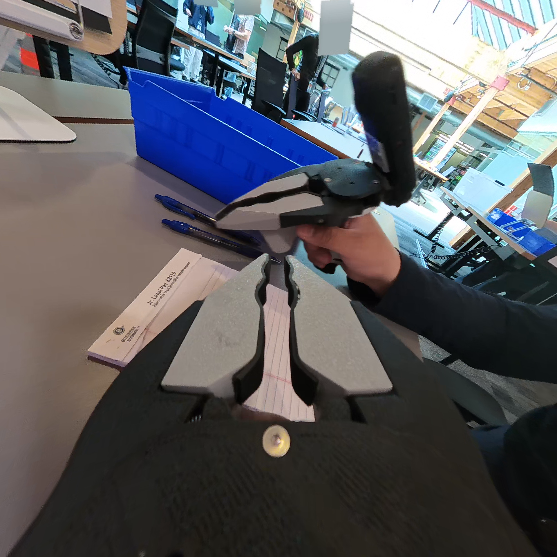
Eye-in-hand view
Seen from the camera, pixel (85, 398) lies at a depth of 13.0 centimetres.
In this image, the depth of pixel (554, 109) is roughly 443.9 centimetres.
In terms of distance to the camera, between pixel (83, 373) and pixel (145, 399) the larger belongs to pixel (83, 373).
